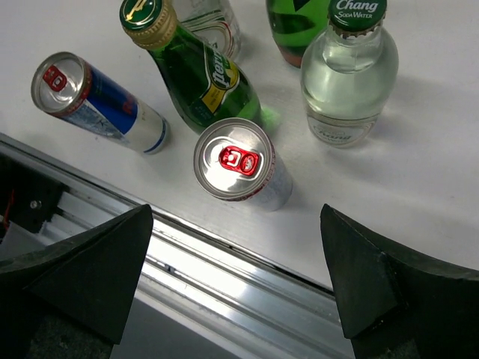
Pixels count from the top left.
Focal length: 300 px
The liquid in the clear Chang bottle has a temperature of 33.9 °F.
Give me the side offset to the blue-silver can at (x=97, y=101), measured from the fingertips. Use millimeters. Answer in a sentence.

I need to move sideways to line up with the blue-silver can at (x=97, y=101), and the move is 115 mm left.

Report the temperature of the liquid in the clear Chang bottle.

33.9 °F

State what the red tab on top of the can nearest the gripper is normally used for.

opening the can

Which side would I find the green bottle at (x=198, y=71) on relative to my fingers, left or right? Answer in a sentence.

The green bottle at (x=198, y=71) is positioned to the gripper's left.

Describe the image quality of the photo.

slightly soft and grainy

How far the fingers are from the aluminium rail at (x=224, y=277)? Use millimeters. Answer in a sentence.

The gap from the gripper tips to the aluminium rail at (x=224, y=277) is around 174 mm.

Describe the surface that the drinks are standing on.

a plain, whitish flat tabletop

